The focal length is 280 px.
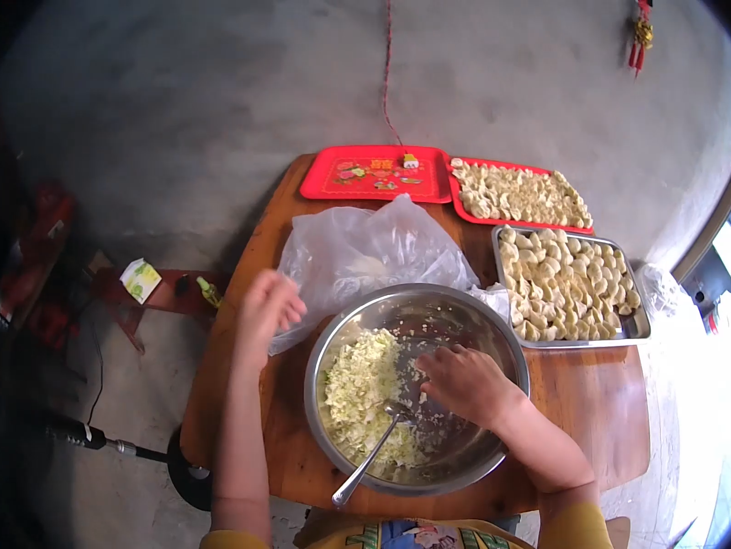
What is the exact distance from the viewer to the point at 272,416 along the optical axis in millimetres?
375

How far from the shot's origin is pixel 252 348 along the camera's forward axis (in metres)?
0.293

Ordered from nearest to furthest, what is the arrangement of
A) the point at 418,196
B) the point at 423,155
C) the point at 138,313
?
the point at 418,196, the point at 423,155, the point at 138,313

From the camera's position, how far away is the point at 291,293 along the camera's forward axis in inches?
13.57

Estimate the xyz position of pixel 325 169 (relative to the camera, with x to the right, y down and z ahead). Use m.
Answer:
(-0.110, -0.284, 0.723)

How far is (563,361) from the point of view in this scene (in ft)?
1.202

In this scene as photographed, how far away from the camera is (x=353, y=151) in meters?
0.768

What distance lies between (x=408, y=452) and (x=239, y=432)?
0.713ft

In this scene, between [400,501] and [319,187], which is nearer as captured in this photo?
[400,501]

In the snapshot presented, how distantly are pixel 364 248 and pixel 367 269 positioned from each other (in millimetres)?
74

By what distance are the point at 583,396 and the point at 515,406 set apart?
245 mm

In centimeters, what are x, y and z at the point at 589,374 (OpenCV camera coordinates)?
(38.2, 16.9, 34.3)

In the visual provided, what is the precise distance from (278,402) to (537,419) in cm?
35.6

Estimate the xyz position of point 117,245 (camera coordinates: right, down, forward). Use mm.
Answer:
(-2071, -254, 1646)

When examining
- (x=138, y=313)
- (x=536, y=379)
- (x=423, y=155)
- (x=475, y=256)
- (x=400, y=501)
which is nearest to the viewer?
(x=400, y=501)

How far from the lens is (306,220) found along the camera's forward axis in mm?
522

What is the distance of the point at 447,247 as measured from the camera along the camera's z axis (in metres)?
0.481

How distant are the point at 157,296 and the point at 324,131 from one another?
2.586 feet

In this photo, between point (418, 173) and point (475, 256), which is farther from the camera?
point (418, 173)

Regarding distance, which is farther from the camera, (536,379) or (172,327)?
(172,327)

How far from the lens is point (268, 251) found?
0.575 m

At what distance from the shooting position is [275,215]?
645 millimetres

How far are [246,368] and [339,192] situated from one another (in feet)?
1.619
